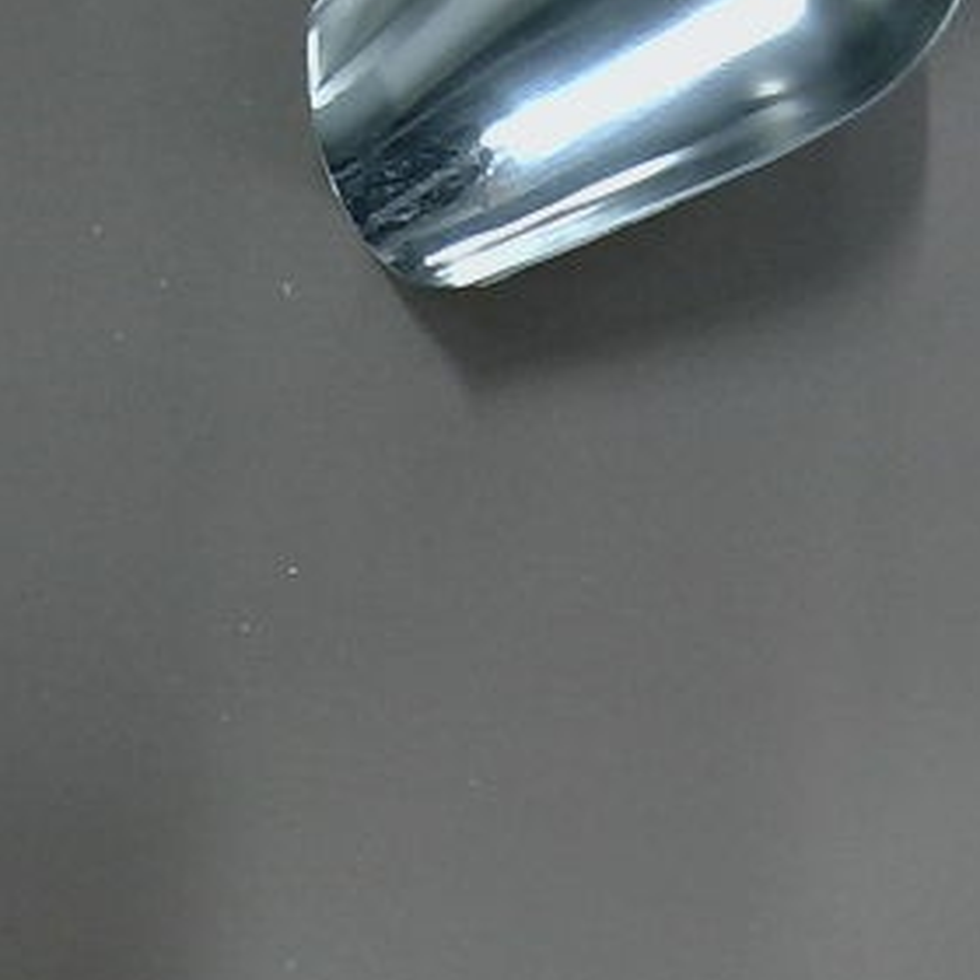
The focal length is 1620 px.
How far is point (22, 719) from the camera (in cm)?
35.6
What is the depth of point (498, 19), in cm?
34.2
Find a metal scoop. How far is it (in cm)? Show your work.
Position in the image: (547, 57)
Edges: (309, 84), (890, 84)
Size in the image = 890 − 309 = 581 px
Real size ≈ 12.3 cm
Distance from the camera = focal length × real size / size in the image = 1620 × 12.3 / 581 = 34.3 cm
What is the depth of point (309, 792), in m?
0.36
